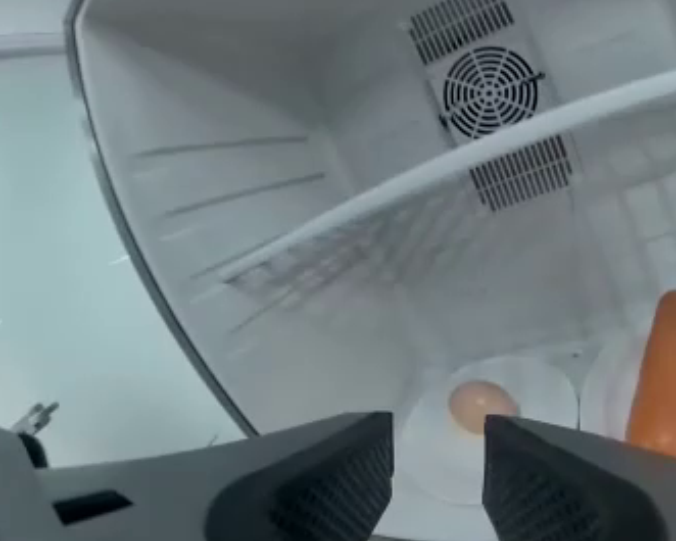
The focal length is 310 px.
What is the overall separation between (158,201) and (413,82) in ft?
0.726

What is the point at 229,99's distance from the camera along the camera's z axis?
0.237 metres

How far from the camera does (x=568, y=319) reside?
24.3cm

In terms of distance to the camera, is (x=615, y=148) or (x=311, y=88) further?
(x=311, y=88)

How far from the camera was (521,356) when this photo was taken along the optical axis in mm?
253

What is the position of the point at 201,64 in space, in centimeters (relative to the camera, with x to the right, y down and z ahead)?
(-11.4, -15.5, 21.9)

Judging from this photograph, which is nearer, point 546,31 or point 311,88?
point 546,31

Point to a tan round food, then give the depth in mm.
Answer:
(485, 403), 214 mm

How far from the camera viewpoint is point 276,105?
0.275m

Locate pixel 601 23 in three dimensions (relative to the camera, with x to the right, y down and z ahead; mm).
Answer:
(188, -202, 142)

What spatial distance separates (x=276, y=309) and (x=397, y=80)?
0.729ft

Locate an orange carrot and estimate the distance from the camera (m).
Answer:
[668,378], 0.106 m

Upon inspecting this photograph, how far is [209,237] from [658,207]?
13.83 inches

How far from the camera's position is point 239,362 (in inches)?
7.76

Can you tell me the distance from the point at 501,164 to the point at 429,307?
0.548 feet

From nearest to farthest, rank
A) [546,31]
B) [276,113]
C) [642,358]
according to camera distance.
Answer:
1. [642,358]
2. [546,31]
3. [276,113]

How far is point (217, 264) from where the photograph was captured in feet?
0.667

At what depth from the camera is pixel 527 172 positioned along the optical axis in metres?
0.223

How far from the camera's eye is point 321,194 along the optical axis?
29.3 centimetres
